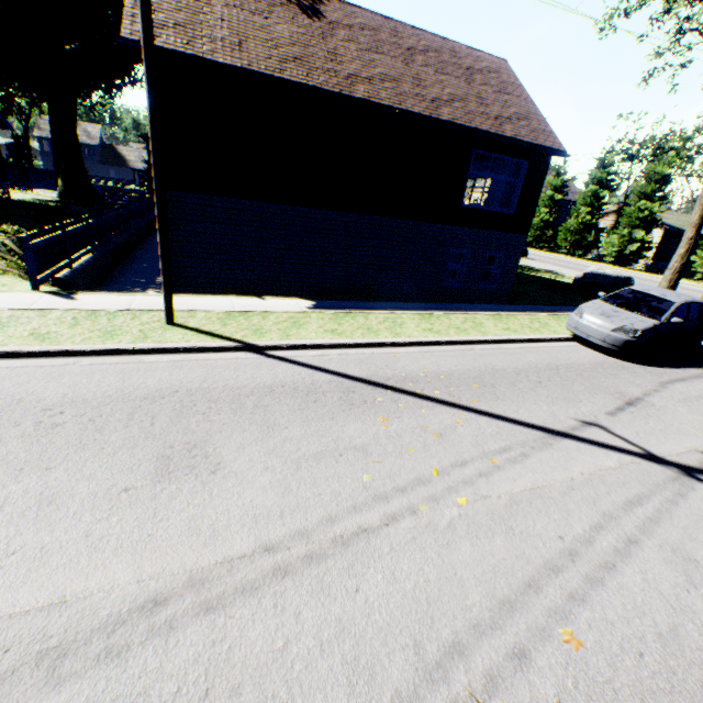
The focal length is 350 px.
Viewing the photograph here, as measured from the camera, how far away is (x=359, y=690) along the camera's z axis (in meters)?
2.29

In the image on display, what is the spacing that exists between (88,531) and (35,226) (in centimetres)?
1921

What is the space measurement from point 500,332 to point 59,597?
9.86 meters

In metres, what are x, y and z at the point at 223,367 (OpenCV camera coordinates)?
(-2.23, 0.28, 6.13)

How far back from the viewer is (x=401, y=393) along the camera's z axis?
19.9 ft

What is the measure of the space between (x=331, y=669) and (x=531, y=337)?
927 cm

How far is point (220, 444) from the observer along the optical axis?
4.29 m

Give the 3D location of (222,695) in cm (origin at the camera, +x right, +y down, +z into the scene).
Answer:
(-80, 214, 219)

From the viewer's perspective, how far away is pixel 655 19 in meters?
18.8

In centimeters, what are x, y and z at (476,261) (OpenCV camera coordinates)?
(565, -406, 1592)

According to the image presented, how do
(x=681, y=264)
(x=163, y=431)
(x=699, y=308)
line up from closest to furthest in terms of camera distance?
(x=163, y=431)
(x=699, y=308)
(x=681, y=264)

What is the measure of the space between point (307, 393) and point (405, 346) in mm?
3316

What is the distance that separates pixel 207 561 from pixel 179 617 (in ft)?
1.43

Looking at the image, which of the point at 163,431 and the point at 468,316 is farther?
the point at 468,316

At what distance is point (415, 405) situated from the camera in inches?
226

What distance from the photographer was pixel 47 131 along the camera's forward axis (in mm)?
73625

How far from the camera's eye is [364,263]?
1402cm

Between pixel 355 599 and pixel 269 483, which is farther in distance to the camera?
pixel 269 483

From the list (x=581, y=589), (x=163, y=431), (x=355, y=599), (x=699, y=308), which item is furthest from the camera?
(x=699, y=308)

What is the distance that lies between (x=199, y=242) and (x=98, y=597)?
1101 centimetres

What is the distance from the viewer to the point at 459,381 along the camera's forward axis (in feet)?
22.3

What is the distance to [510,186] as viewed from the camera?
17.0 meters

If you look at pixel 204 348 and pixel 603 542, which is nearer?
pixel 603 542
